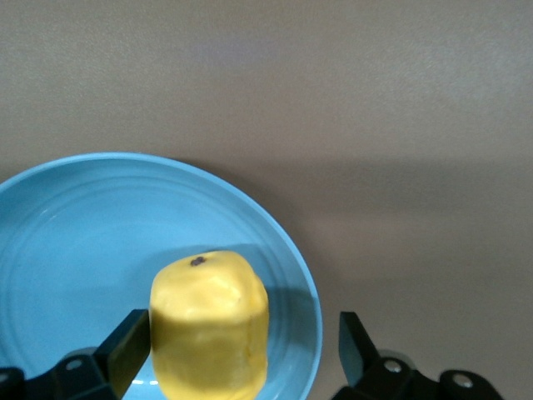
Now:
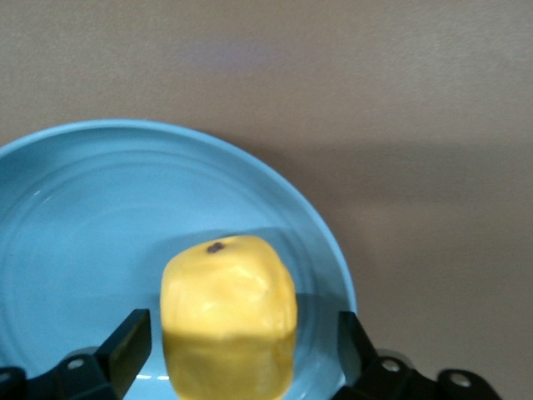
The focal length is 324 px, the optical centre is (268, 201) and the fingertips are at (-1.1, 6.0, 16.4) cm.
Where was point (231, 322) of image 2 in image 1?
[208, 325]
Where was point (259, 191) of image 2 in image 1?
[238, 212]
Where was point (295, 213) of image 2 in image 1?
[269, 233]
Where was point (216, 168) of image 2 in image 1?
[200, 192]
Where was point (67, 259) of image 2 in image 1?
[68, 268]
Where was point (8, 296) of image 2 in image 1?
[13, 299]
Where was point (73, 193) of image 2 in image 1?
[76, 212]
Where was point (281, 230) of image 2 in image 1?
[257, 246]
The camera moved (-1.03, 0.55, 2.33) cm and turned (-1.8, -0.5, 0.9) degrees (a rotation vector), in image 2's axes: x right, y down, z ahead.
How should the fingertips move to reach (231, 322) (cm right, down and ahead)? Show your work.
Same point in image 1: (208, 325)
Lens distortion: small
Corrected for the turn = (208, 325) rotated by (1.8, 0.5, -0.9) degrees = (213, 314)
Parallax in x = 213 - 231 = -18 px
Pixels from centre = 213 - 268 = -55 px
Depth = (focal length * move right - pixels from centre * move ahead) / parallax = (324 * (-1.03) - (-55) * 2.33) / (-18) = (-333.72 - (-128.15)) / (-18) = -205.57 / (-18) = 11.4 cm
Right of the camera = (x - centre x) * depth / focal length = (231 - 268) * 11.4 / 324 = -1.3 cm
Down from the camera = (y - centre y) * depth / focal length = (322 - 201) * 11.4 / 324 = 4.3 cm
From the fingertips = (right, down, depth) - fingertips = (-1.3, 4.3, 11.4) - (-1.1, 6.0, 16.4) = (-0.2, -1.7, -5.0) cm
Would the fingertips close on that exact spot? no
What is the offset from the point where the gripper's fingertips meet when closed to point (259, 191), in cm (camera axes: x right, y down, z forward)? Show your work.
Same point in image 1: (238, 212)
Lens distortion: small
Corrected for the turn = (238, 212) rotated by (1.8, 0.5, -0.9) degrees = (241, 202)
Parallax in x = 241 - 259 = -18 px
Pixels from centre = 241 - 268 = -27 px
Depth = (focal length * move right - pixels from centre * move ahead) / parallax = (324 * (-1.03) - (-27) * 2.33) / (-18) = (-333.72 - (-62.91)) / (-18) = -270.81 / (-18) = 15.0 cm
Right of the camera = (x - centre x) * depth / focal length = (259 - 268) * 15.0 / 324 = -0.4 cm
Down from the camera = (y - centre y) * depth / focal length = (191 - 201) * 15.0 / 324 = -0.5 cm
From the fingertips = (right, down, depth) - fingertips = (-0.4, -0.5, 15.0) - (-1.1, 6.0, 16.4) = (0.7, -6.5, -1.4) cm
Would the fingertips close on that exact spot? no
